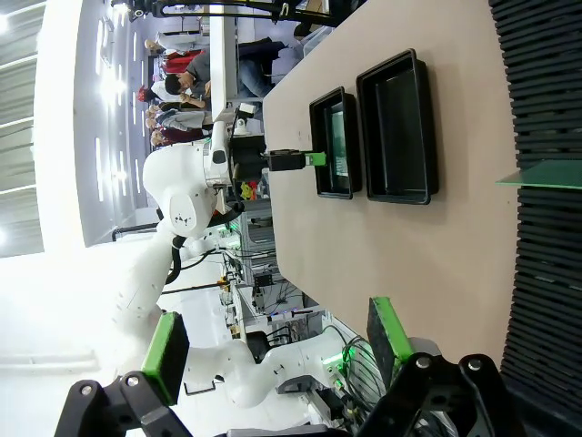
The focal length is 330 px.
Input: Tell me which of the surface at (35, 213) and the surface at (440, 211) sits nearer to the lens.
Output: the surface at (440, 211)
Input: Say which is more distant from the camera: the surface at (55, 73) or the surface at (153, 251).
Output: the surface at (55, 73)
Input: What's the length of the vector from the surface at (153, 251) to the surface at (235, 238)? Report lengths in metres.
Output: 2.02 metres
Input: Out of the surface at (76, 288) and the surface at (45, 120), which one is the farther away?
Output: the surface at (76, 288)
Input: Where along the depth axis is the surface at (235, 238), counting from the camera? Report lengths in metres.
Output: 2.65 metres
